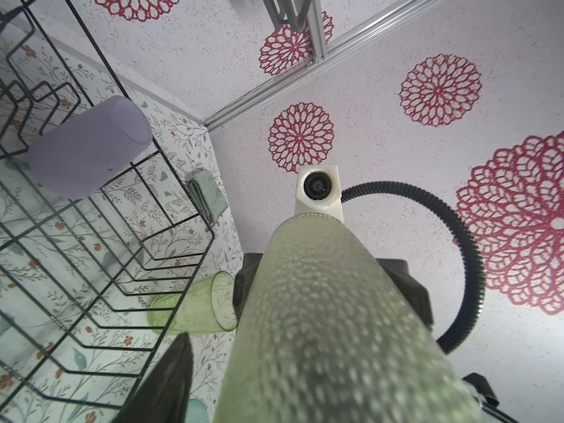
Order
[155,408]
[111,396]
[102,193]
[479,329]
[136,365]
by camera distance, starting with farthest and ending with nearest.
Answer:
1. [479,329]
2. [102,193]
3. [136,365]
4. [111,396]
5. [155,408]

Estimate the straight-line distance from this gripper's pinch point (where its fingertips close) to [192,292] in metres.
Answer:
0.27

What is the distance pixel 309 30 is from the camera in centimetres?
59.9

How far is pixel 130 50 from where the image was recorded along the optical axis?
18.26 inches

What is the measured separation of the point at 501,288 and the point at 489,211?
0.568 feet

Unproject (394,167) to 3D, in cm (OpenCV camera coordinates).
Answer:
(30.2, -11.4, 69.6)

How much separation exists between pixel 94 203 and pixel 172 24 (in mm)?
372

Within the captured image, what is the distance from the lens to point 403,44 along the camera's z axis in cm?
67.7

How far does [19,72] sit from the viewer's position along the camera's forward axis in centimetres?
28.1

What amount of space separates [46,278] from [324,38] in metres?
0.73

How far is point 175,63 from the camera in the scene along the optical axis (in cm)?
54.0

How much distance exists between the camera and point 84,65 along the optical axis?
15.22 inches

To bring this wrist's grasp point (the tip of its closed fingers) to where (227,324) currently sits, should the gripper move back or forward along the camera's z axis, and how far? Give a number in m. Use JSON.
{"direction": "forward", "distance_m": 0.243}

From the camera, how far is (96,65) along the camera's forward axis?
0.42 meters

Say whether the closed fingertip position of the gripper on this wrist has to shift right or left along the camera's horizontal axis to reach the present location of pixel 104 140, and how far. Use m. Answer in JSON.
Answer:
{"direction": "left", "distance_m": 0.181}

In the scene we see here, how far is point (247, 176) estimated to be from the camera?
82.0cm

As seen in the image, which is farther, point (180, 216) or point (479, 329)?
point (479, 329)

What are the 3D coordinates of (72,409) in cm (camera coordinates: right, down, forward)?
(-23.9, 21.3, 24.1)

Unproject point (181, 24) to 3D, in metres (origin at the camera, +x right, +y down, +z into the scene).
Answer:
(-0.209, -0.361, 0.460)

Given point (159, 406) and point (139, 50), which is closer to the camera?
point (159, 406)

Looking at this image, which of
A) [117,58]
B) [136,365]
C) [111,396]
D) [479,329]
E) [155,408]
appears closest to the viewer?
[155,408]

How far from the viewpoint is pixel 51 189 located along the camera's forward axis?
25.3 centimetres

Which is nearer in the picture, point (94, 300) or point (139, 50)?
point (94, 300)

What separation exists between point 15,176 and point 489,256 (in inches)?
36.29

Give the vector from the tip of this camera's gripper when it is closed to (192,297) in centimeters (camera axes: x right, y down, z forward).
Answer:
(-11.6, 6.6, 23.6)

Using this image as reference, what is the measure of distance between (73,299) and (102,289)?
0.139 ft

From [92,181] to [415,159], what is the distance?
72.3cm
